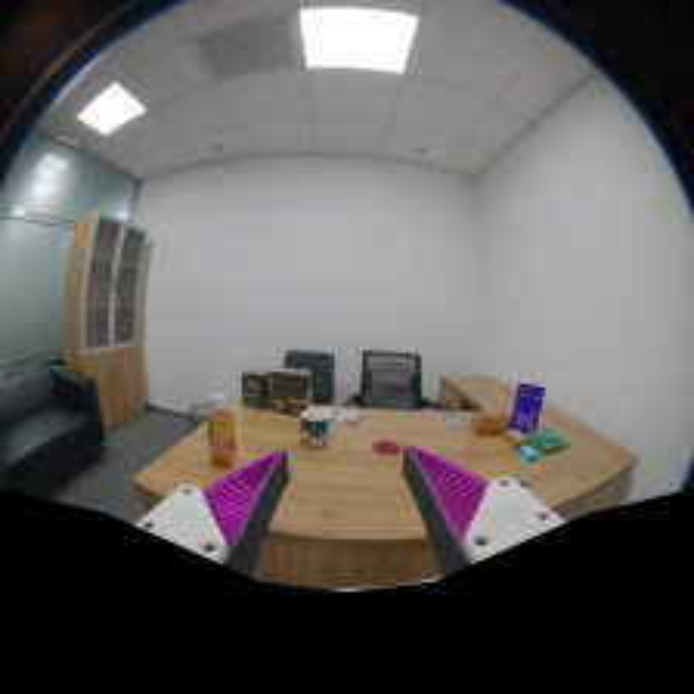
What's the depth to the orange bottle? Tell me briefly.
That's 0.55 m.

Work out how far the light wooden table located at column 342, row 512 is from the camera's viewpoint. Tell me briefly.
It's roughly 0.47 m from the lens.

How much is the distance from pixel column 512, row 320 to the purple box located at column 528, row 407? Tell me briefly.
~1.07 m

